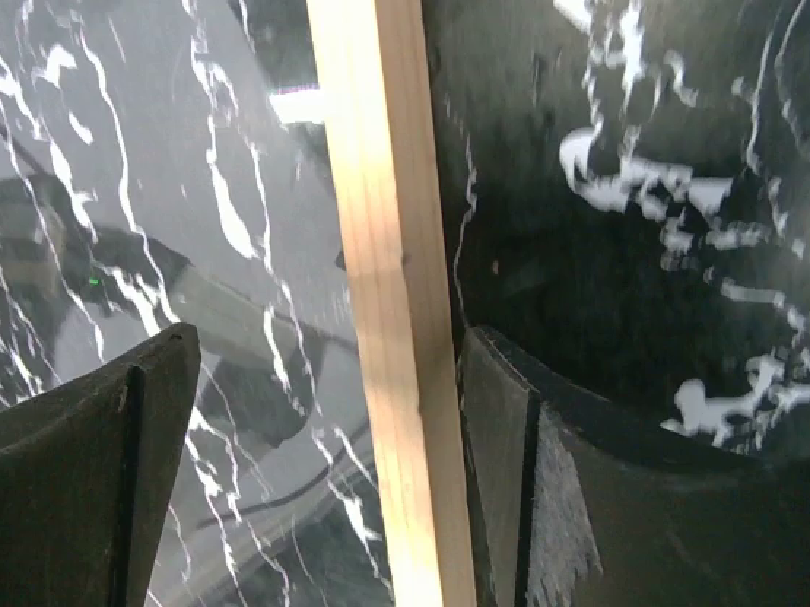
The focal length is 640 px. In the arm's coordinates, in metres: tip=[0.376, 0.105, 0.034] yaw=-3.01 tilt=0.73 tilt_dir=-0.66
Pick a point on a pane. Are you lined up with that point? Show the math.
Pane: pixel (142, 216)
Where the gripper would land, going straight down: (343, 326)
Gap right in the image ≈ -0.083 m
Gap up in the image ≈ 0.012 m
Image right, in the arm's axes = (cos(yaw), sin(yaw)) = (cos(-3.01), sin(-3.01)) = (-0.991, -0.131)
Image up, in the arm's axes = (-sin(yaw), cos(yaw)) = (0.131, -0.991)
Move = gap right * image right + gap up * image up = -0.083 * (-0.991, -0.131) + 0.012 * (0.131, -0.991) = (0.084, -0.001) m
Goal = tip + move = (0.376, 0.105) + (0.084, -0.001) = (0.460, 0.104) m
Distance to move = sqrt(0.084^2 + (-0.001)^2) = 0.084 m
Lined up (within 0.02 m)? 0.084 >= 0.02, so no
